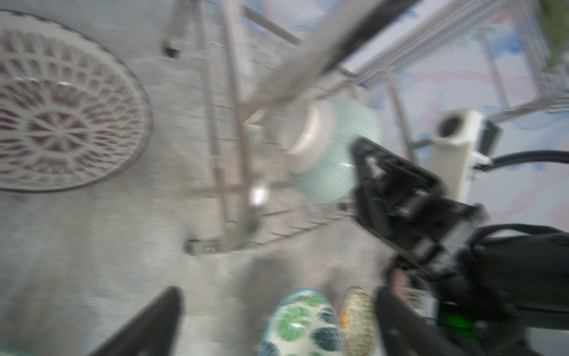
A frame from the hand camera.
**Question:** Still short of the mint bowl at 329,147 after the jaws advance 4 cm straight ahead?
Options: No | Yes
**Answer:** Yes

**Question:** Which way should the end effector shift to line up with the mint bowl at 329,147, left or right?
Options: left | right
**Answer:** right

